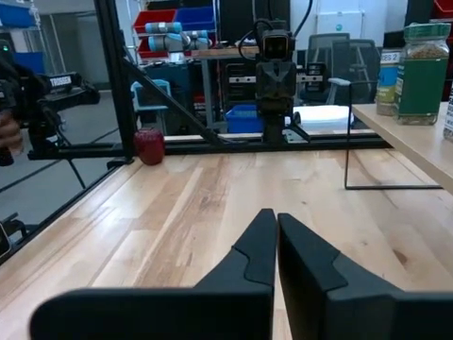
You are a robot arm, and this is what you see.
### The length of the jar at [426, 52] is what? Measure in centimetres. A rough figure will do.
I make the jar at [426, 52] about 11 centimeters.

### depth from camera for the jar at [426, 52]
Measure in centimetres. A rough figure will do.
About 33 centimeters from the camera.

